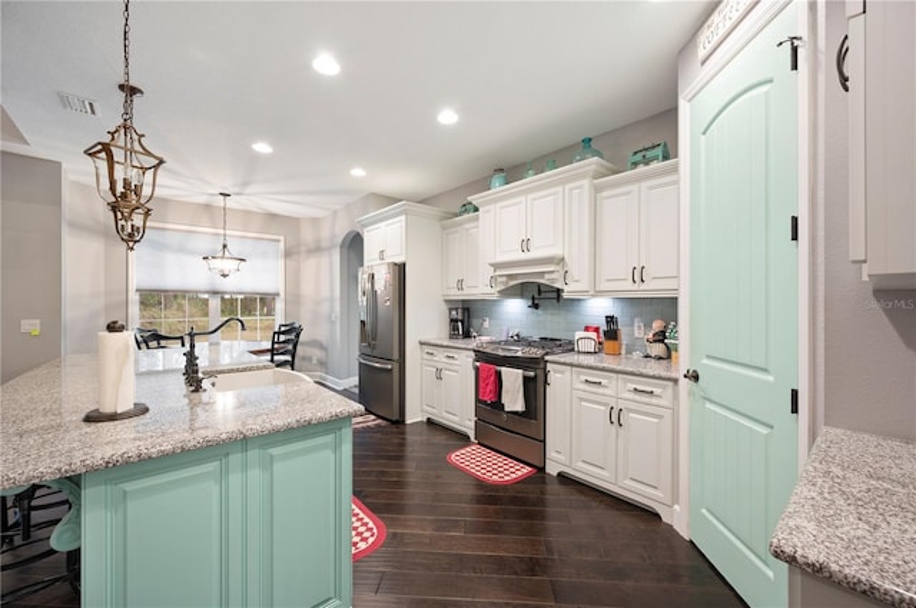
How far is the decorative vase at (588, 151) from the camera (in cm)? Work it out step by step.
Edges: (574, 155), (603, 155)
True size ≈ 24.4 cm
Size in the image = 603 - 574 = 29 px
Focal length ≈ 370 px
Distance = focal length * true size / size in the image = 370 * 24.4 / 29 = 311.3 cm
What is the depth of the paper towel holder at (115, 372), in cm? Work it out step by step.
Edges: (115, 320), (115, 421)
True size ≈ 35.3 cm
Size in the image = 421 - 320 = 101 px
Distance = focal length * true size / size in the image = 370 * 35.3 / 101 = 129.3 cm
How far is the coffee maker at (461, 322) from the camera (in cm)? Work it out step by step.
Edges: (458, 306), (458, 338)
True size ≈ 39.1 cm
Size in the image = 338 - 306 = 32 px
Distance = focal length * true size / size in the image = 370 * 39.1 / 32 = 452.1 cm
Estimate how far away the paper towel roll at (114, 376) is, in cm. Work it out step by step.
Edges: (116, 331), (116, 413)
True size ≈ 28.6 cm
Size in the image = 413 - 331 = 82 px
Distance = focal length * true size / size in the image = 370 * 28.6 / 82 = 129.0 cm
